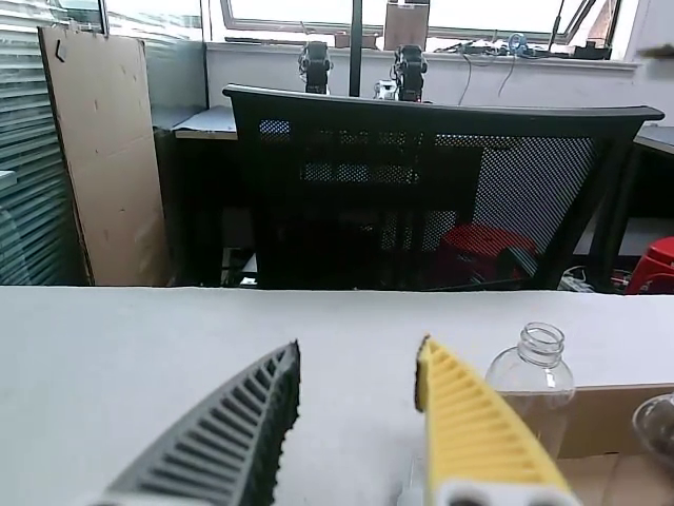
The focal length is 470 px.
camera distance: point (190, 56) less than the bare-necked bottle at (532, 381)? No.
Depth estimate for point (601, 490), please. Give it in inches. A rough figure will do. Approximately 11in.
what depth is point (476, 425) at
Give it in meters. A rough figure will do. Approximately 0.10m.
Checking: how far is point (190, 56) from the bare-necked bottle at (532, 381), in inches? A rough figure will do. Approximately 69in.
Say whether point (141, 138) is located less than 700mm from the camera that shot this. No.
